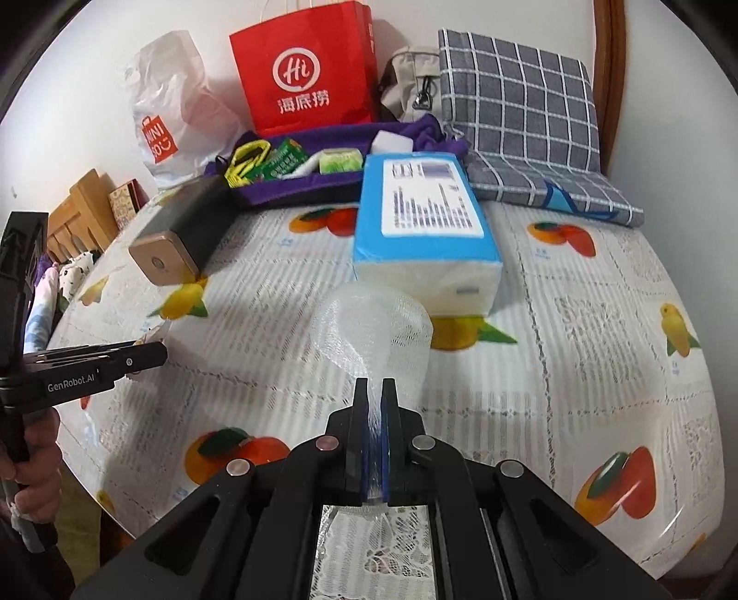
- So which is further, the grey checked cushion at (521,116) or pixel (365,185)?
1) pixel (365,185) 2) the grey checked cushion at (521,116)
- 2
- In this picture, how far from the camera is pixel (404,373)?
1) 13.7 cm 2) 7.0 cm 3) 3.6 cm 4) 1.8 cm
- 1
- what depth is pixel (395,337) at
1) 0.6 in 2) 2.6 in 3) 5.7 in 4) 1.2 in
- 3
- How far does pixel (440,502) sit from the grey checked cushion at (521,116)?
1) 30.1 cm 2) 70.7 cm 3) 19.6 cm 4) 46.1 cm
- 4
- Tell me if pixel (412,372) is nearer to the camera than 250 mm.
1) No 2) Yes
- 2
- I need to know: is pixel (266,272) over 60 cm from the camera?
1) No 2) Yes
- 1
